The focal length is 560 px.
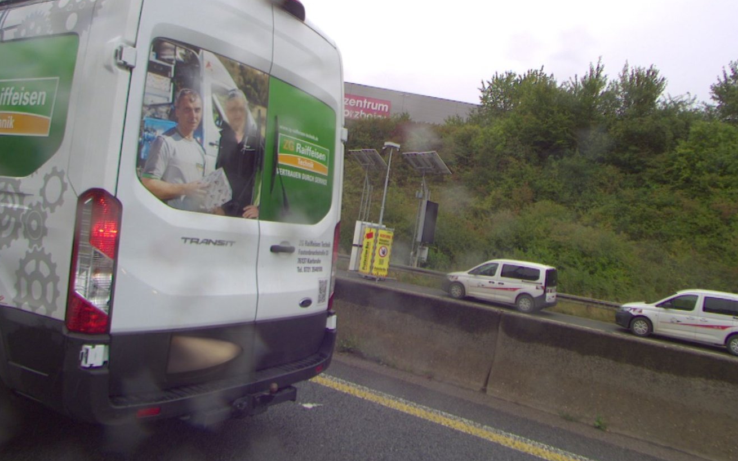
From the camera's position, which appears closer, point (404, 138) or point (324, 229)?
point (324, 229)

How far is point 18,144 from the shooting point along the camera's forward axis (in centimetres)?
282

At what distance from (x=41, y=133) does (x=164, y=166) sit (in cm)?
70

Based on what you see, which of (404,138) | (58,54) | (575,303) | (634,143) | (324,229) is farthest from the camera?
(404,138)

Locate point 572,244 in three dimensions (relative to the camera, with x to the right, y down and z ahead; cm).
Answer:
(996, 66, 2704)

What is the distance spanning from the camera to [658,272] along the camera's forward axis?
82.4ft

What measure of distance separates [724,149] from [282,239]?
32.0 metres

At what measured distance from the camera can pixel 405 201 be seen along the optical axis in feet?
109

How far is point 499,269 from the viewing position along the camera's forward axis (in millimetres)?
21124

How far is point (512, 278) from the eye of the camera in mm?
20771

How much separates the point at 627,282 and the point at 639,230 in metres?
4.99

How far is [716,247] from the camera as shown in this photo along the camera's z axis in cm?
2649

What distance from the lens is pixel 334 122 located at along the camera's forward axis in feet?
12.0

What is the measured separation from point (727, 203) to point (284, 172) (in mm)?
30014

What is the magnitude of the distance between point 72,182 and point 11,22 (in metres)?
1.14

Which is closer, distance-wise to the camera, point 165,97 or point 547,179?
point 165,97

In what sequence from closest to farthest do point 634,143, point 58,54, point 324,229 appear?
point 58,54 → point 324,229 → point 634,143

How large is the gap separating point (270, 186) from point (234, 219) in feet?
1.03

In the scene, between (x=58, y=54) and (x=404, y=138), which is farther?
(x=404, y=138)

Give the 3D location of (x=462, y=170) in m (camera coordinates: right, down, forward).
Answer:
(6.60, -4.08, 38.81)

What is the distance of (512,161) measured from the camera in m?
34.5

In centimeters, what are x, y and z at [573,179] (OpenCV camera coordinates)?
(1240, -294, 3331)

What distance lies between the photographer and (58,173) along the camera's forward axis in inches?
103
